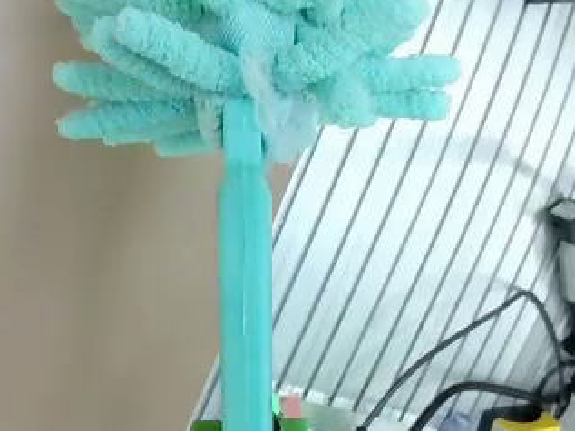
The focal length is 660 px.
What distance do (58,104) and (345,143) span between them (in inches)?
10.98

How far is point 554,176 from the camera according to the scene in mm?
643

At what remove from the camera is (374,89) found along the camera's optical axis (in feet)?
0.462

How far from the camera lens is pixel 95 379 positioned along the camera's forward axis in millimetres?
345

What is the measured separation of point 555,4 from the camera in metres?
0.604

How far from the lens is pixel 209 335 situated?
367 mm

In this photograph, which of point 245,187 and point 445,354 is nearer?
point 245,187

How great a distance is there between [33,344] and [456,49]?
0.429 meters

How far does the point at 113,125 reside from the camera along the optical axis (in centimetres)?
14.1

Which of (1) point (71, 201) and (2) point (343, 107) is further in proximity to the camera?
(1) point (71, 201)

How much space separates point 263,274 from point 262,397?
2.3 cm

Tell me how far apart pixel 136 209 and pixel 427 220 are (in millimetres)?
323

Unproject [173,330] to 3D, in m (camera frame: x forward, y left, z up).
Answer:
(0.358, 0.063, -0.064)

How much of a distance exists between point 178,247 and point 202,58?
237 mm

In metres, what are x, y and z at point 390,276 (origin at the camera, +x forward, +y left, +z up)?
(0.581, -0.093, -0.053)

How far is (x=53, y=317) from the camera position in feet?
1.076

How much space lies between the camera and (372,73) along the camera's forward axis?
0.138 meters

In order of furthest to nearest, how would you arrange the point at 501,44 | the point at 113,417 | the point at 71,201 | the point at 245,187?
the point at 501,44 > the point at 113,417 > the point at 71,201 > the point at 245,187

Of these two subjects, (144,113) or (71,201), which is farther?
(71,201)

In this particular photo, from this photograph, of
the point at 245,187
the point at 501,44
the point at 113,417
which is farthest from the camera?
the point at 501,44

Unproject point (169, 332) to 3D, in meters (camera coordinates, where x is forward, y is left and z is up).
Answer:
(0.357, 0.065, -0.065)

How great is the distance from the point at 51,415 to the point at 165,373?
0.229ft

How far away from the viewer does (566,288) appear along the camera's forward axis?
0.660 meters
